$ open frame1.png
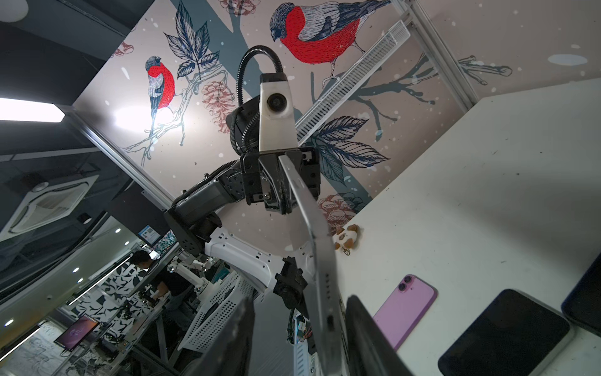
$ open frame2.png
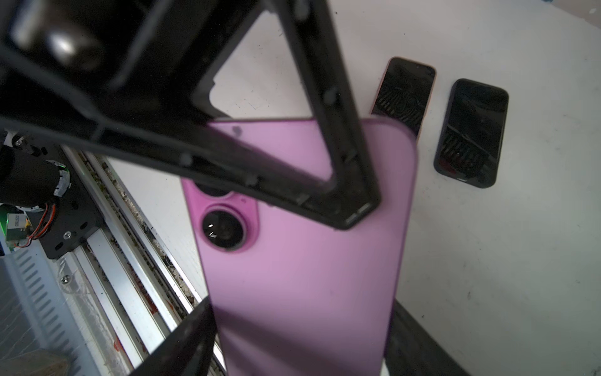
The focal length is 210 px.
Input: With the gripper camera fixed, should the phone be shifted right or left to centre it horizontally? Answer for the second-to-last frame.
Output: left
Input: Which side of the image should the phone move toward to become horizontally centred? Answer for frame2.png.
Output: left
